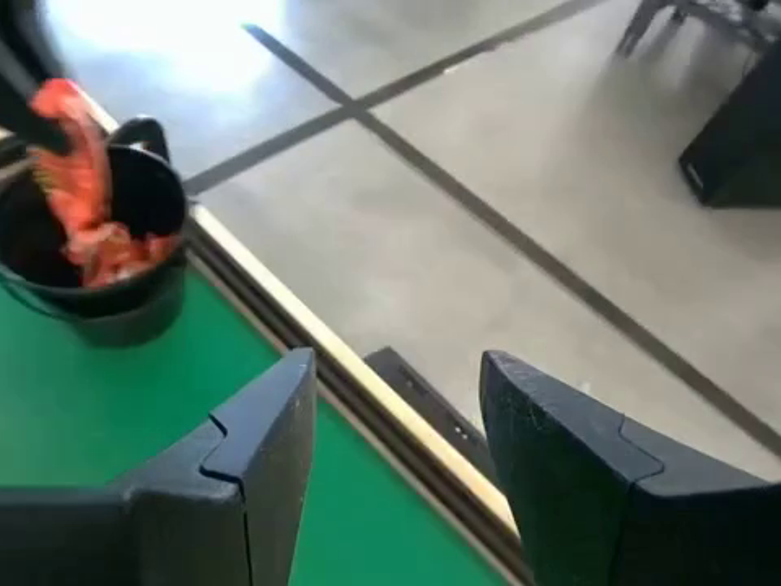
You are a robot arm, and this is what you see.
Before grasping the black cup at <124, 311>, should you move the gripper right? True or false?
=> False.
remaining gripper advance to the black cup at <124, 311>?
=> Roughly 27.4cm ahead of the tips.
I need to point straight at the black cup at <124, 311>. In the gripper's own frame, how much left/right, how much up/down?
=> It's 19.1cm to the left and 10.1cm down.
